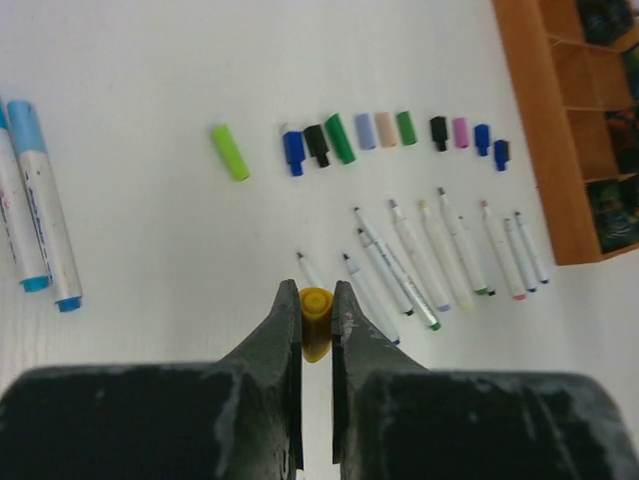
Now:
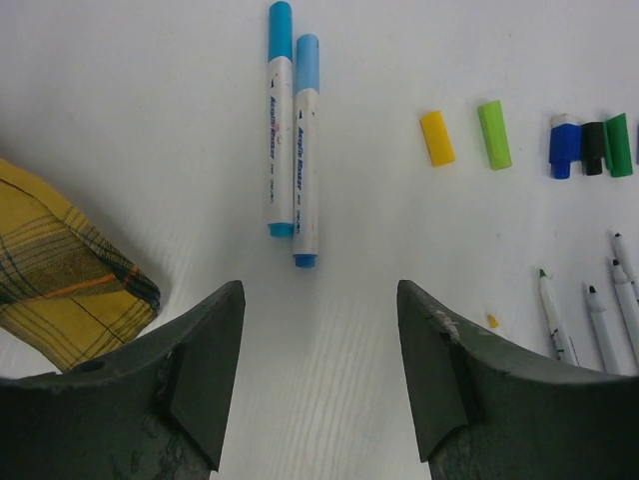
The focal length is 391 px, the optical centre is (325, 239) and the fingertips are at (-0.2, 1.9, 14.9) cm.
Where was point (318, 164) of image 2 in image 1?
[60, 215]
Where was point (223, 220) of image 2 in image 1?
out of view
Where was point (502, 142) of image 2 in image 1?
[236, 158]
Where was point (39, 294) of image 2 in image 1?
out of view
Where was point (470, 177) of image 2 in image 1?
[217, 192]
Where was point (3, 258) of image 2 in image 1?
out of view
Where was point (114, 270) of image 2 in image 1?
out of view
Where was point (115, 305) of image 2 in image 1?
out of view
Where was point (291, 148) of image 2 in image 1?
[26, 208]
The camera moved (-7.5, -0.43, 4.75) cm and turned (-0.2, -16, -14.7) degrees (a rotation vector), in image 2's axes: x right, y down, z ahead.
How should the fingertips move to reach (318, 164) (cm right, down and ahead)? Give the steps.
Same point in image 1: (60, 215)
Lens distortion: small
Without the rotation = (60, 215) rotated by (0.2, 16, 14.7) degrees = (208, 171)
Disparity in x = 208 − 318 = -110 px
Pixels from centre = 208 − 325 = -117 px
Depth = (focal length × move right − pixels from centre × move ahead) / disparity = (391 × (-7.5) − (-117) × 4.75) / (-110) = (-2932.5 − (-555.75)) / (-110) = -2376.75 / (-110) = 21.6 cm
Right of the camera = (x − centre x) × depth / focal length = (318 − 325) × 21.6 / 391 = -0.4 cm
Down from the camera = (y − centre y) × depth / focal length = (164 − 239) × 21.6 / 391 = -4.1 cm
From the fingertips = (right, down, depth) − fingertips = (-0.4, -4.1, 21.6) − (-0.2, 1.9, 14.9) = (-0.2, -6.0, 6.7) cm
Would the fingertips close on that exact spot? no
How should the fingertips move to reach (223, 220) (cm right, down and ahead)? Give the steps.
Same point in image 1: out of view, so can't triangulate
Estimated depth ≈ 19.7 cm
Right of the camera = (x − centre x) × depth / focal length = (223 − 325) × 19.7 / 391 = -5.1 cm
Down from the camera = (y − centre y) × depth / focal length = (220 − 239) × 19.7 / 391 = -1.0 cm
From the fingertips = (right, down, depth) − fingertips = (-5.1, -1.0, 19.7) − (-0.2, 1.9, 14.9) = (-4.9, -2.9, 4.8) cm
Would the fingertips close on that exact spot? no
